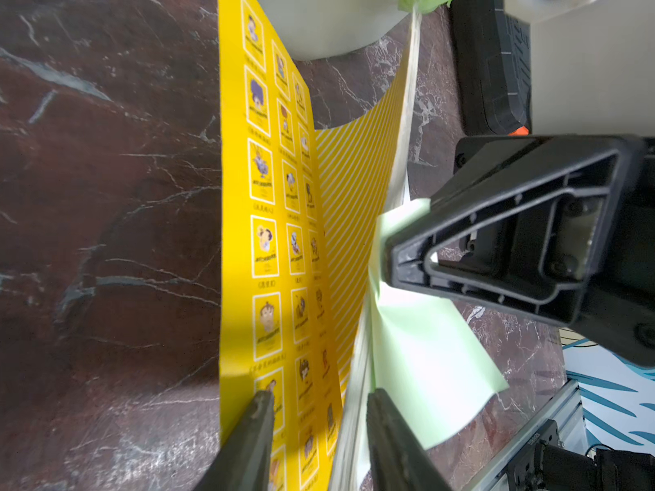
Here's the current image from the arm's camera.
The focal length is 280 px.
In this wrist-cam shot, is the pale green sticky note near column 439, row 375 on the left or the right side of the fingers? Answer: Right
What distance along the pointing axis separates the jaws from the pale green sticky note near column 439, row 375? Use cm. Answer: 1.1 cm
